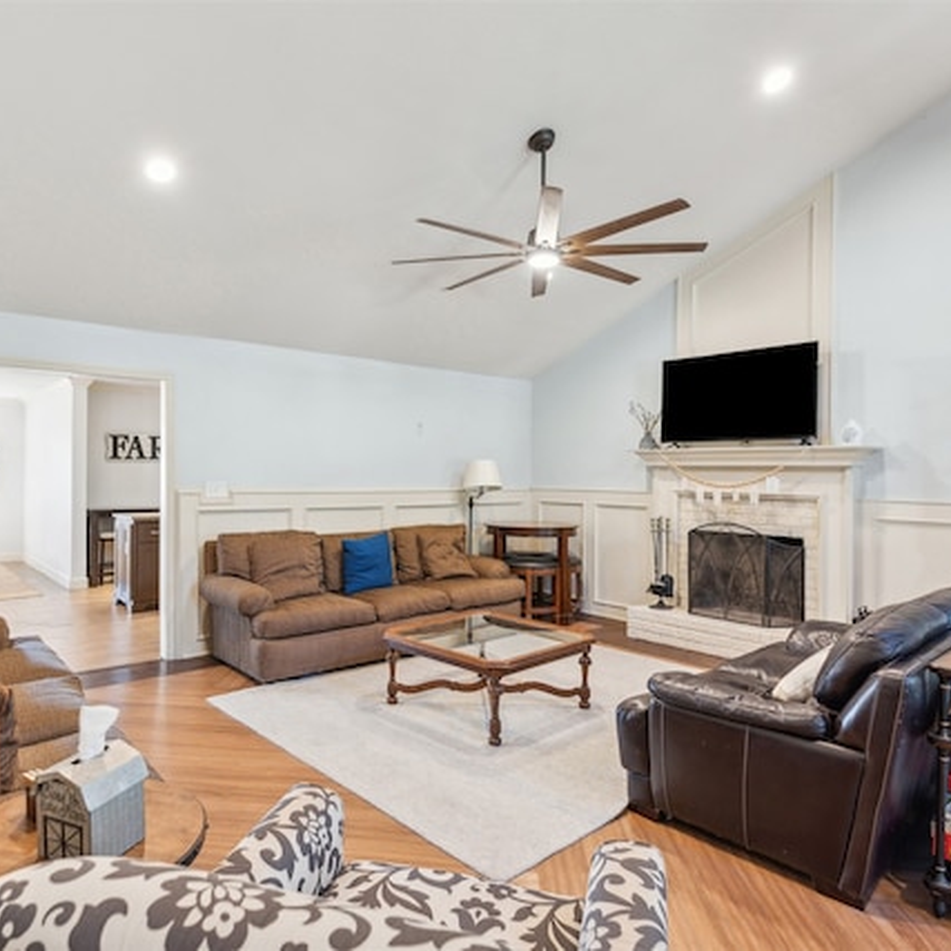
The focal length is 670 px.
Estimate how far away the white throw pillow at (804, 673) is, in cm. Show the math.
Endpoints: (772, 697), (830, 644)
Actual size: about 28.8 cm
Apparent size = sqrt((830 - 772)^2 + (697 - 644)^2) = 79 px
Distance = focal length * actual size / apparent size = 670 * 28.8 / 79 = 244.3 cm
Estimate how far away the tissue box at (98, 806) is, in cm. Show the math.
Endpoints: (110, 740), (110, 856)
Actual size: about 22.0 cm
Apparent size = 856 - 740 = 116 px
Distance = focal length * actual size / apparent size = 670 * 22.0 / 116 = 127.1 cm
